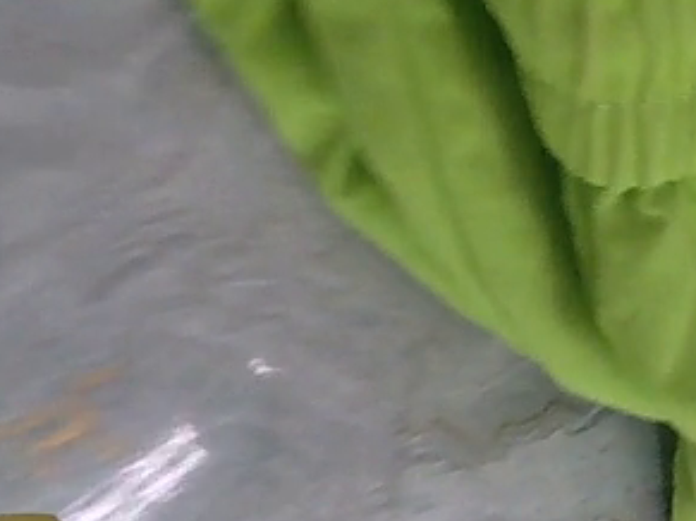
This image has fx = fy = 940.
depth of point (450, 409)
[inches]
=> 7.0 in
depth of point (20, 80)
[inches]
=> 5.1 in
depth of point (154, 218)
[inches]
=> 5.6 in
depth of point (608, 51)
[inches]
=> 4.9 in
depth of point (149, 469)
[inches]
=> 5.7 in
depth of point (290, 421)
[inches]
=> 6.2 in
